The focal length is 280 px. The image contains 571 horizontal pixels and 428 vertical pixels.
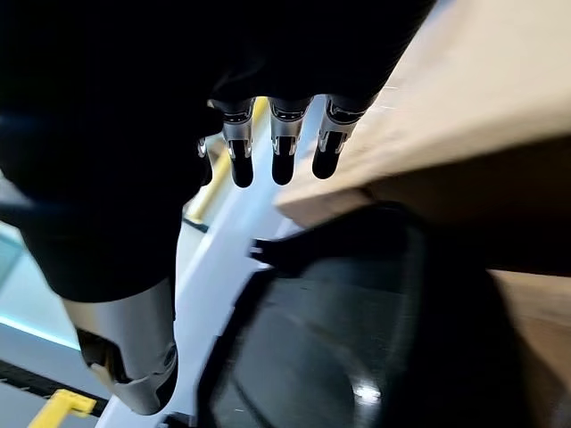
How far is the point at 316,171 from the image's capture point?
0.501 feet

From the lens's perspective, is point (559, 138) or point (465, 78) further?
point (465, 78)

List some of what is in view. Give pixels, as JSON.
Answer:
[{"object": "cardboard", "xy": [465, 108]}]

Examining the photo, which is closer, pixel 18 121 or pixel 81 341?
pixel 18 121

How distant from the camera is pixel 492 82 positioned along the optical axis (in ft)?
0.442

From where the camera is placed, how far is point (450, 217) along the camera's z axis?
0.518 ft

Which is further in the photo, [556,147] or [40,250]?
[556,147]

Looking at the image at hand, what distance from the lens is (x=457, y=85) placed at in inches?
6.19

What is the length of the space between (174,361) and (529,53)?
19.6cm

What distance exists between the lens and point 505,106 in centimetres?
12.3

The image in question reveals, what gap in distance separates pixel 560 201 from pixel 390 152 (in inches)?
3.53

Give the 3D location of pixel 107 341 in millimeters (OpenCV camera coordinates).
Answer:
(-46, 32, 79)

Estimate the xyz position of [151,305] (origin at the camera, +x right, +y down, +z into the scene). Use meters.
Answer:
(-0.034, 0.022, 0.079)

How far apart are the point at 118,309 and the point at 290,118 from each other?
0.101 metres

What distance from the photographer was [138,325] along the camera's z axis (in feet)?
0.262

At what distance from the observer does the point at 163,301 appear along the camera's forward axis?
3.19 inches

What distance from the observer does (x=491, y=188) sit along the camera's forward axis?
131 mm
